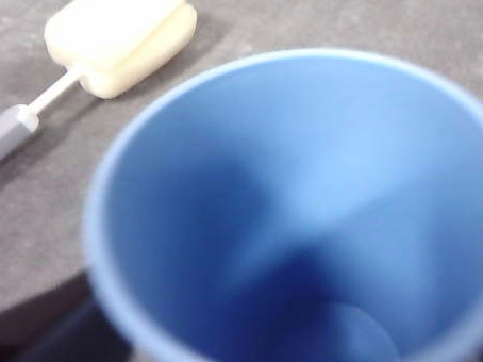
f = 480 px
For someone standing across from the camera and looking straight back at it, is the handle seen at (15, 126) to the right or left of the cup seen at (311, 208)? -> Right.
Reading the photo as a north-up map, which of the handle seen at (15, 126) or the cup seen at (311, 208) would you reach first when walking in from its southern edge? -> The cup.
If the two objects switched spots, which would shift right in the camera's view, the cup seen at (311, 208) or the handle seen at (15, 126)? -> The handle.
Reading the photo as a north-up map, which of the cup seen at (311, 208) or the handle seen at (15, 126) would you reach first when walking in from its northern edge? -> The handle.
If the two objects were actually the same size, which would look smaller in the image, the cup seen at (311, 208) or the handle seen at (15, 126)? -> The handle.
